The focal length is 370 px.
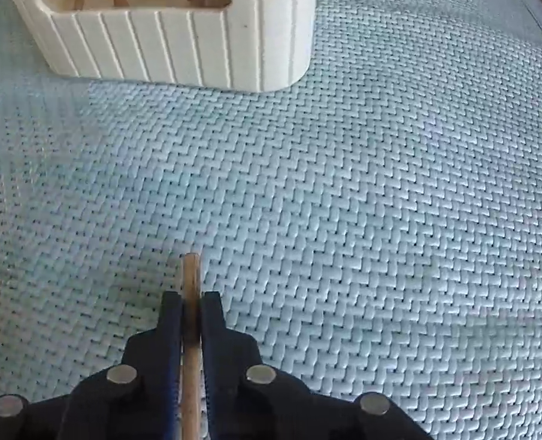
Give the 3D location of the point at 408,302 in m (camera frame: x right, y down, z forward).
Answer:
(0.055, 0.032, 0.135)

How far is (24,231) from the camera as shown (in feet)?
0.45

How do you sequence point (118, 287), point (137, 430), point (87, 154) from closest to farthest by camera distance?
point (137, 430) → point (118, 287) → point (87, 154)

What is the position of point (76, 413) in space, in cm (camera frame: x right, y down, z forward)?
(-3.4, 3.8, 5.5)

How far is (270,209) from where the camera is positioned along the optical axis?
0.15 meters

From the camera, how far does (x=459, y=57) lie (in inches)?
7.95

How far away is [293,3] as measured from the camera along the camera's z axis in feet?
0.41

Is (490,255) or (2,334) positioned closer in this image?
(2,334)

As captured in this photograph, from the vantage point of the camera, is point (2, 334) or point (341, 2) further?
point (341, 2)

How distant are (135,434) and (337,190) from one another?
0.397ft

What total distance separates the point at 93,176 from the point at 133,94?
0.176 feet

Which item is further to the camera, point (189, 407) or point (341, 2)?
point (341, 2)

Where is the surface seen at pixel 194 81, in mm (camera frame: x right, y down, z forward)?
(-35, -66, 164)

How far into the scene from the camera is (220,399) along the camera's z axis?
0.236ft

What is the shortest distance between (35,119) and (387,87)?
0.19 meters

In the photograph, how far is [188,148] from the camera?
15.8cm

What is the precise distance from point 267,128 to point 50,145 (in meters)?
0.11

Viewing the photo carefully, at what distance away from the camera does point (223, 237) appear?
0.14 meters

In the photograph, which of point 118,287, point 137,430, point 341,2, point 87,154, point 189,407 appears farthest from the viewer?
point 341,2

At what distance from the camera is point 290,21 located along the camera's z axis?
0.13 metres

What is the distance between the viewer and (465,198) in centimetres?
15.7

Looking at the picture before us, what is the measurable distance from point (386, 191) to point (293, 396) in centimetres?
10.7

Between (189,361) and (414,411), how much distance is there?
86 millimetres
